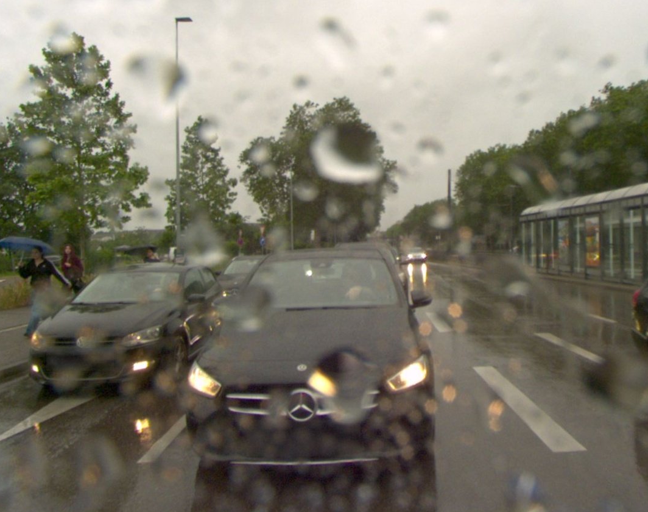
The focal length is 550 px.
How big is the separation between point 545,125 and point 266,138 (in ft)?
120

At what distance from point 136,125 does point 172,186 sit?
1142 cm

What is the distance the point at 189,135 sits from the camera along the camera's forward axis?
31385 millimetres

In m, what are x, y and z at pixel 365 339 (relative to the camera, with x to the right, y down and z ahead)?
(0.34, 0.64, 4.25)

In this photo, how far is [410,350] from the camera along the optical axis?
410cm

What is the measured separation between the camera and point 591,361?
744 centimetres

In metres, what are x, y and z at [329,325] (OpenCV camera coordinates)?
(0.07, 0.59, 4.73)

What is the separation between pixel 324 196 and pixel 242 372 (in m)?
60.4

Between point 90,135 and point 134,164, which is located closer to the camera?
point 90,135

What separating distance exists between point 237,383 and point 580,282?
59.9 ft

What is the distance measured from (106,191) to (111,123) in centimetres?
290

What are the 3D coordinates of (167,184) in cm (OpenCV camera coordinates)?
(-842, -394, 3115)

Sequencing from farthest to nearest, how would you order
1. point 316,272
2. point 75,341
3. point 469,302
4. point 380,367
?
point 469,302
point 75,341
point 316,272
point 380,367

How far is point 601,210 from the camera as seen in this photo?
18447 millimetres

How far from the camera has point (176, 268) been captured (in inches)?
1242

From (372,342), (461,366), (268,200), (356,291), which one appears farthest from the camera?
(268,200)

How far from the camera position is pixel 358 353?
3.93m

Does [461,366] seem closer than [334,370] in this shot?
No

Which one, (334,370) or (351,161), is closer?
(334,370)

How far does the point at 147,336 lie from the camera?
636cm

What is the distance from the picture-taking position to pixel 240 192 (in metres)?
32.1

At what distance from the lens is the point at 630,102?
58109mm

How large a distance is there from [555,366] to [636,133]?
4902cm
